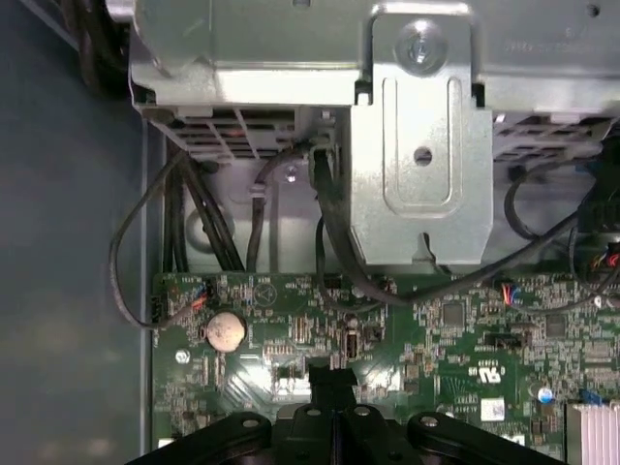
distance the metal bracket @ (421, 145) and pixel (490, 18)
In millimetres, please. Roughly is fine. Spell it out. fifty-two millimetres
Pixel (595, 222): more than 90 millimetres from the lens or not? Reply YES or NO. YES
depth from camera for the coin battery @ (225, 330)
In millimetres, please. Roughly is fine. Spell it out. two hundred two millimetres
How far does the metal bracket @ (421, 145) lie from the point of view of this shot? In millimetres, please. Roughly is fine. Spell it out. one hundred twenty-nine millimetres
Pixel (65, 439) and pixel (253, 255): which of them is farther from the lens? pixel (253, 255)
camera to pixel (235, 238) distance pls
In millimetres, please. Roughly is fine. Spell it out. two hundred twenty-five millimetres
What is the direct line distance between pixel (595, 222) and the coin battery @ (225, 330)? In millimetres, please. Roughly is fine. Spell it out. one hundred eighty millimetres
